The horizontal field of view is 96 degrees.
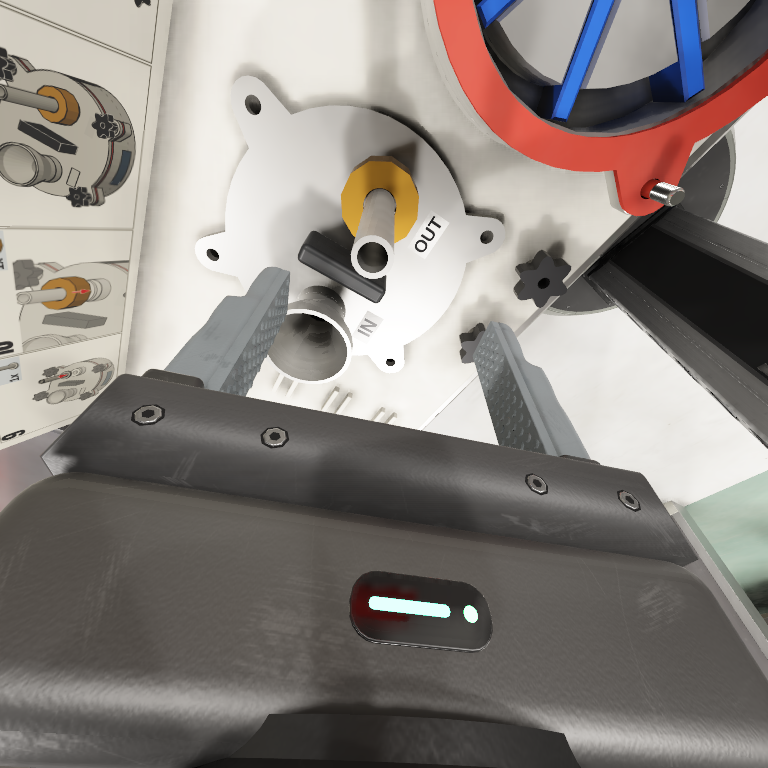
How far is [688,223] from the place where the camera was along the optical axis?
716mm

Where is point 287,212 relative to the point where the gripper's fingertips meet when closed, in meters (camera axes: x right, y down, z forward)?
(-0.070, -0.091, 0.089)

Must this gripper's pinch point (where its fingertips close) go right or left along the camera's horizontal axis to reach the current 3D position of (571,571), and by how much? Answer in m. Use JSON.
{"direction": "right", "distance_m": 0.027}

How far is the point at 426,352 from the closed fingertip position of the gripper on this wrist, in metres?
0.175

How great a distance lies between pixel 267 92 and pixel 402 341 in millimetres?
189

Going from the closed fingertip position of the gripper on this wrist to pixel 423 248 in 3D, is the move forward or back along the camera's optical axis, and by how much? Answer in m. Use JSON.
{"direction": "forward", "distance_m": 0.102}

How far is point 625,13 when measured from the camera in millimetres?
141

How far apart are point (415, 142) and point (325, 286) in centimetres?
11.6

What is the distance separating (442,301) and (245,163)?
16.7 cm

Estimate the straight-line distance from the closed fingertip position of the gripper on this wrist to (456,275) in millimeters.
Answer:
139

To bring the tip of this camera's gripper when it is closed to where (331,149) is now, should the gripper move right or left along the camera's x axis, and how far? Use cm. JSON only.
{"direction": "left", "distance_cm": 3.5}

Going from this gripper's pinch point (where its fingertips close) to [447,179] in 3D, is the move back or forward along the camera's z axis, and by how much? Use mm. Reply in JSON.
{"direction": "forward", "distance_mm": 74}

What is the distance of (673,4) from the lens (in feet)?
0.459

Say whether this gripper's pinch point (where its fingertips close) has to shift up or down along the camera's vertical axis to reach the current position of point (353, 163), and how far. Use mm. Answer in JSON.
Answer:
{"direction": "up", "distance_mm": 112}

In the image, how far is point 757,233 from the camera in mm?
1047

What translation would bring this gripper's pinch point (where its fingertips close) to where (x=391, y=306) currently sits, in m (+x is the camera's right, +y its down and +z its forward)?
(0.004, -0.035, 0.134)

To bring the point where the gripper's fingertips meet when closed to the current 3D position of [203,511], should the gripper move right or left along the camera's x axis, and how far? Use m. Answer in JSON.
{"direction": "left", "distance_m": 0.027}

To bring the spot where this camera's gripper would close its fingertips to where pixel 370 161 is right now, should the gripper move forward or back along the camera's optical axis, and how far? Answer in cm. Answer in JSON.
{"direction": "forward", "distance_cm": 4.2}

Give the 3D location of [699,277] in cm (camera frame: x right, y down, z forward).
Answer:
(59.1, -19.9, 63.9)

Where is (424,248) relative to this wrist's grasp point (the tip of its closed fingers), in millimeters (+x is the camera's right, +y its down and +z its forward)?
(28, -71, 102)
